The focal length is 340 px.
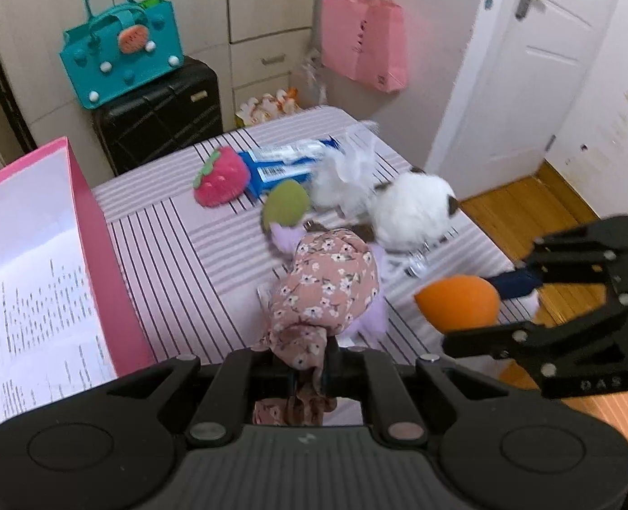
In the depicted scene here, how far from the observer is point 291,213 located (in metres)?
0.322

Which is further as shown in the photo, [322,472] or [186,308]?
[186,308]

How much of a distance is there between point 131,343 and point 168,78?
807mm

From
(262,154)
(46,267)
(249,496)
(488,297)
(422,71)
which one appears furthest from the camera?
(422,71)

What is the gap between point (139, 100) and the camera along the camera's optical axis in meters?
0.699

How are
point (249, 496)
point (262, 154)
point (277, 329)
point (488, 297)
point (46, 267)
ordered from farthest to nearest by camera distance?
point (262, 154) → point (46, 267) → point (488, 297) → point (277, 329) → point (249, 496)

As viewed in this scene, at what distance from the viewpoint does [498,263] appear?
0.336m

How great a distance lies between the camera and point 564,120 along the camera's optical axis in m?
1.220

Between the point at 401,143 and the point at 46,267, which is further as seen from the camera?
the point at 401,143

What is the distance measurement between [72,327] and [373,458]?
0.980ft

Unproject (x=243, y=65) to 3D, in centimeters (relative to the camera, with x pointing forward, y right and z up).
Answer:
(105.0, -24.8, 67.5)

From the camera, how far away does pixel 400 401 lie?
2.82 inches

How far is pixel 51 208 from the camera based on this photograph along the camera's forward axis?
26.6 centimetres

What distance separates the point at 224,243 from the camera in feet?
1.039

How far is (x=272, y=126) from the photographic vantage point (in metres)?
0.433

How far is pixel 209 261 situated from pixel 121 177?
18.1 cm

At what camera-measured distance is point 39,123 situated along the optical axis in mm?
683

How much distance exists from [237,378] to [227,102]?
124.2 cm

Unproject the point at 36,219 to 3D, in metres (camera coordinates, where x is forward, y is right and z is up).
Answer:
(0.260, -0.285, 0.037)

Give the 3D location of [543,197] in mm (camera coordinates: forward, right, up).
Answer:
(1430, 1185, 296)

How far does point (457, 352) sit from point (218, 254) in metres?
0.224

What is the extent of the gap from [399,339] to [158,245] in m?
0.241

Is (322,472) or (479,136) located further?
(479,136)
